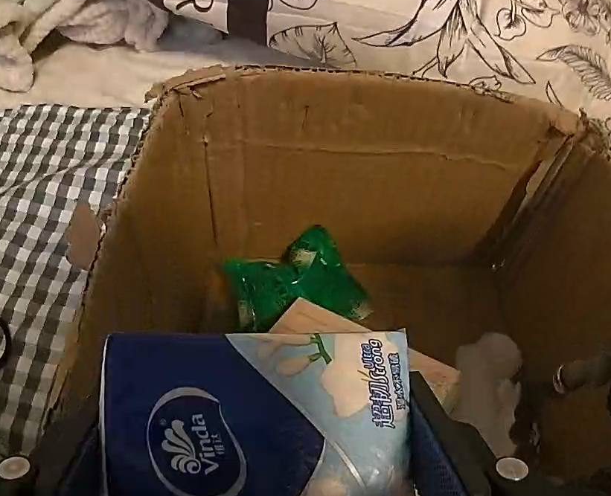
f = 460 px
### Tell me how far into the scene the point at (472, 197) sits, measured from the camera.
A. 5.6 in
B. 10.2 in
B.

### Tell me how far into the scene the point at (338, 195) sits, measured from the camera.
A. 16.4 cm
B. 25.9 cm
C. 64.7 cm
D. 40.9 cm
B.

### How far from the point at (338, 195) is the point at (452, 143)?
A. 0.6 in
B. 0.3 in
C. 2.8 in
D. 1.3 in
C.

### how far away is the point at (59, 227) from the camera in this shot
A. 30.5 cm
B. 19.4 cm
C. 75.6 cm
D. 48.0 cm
A.

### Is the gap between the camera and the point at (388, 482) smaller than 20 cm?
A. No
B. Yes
B.

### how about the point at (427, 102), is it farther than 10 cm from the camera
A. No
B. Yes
B.

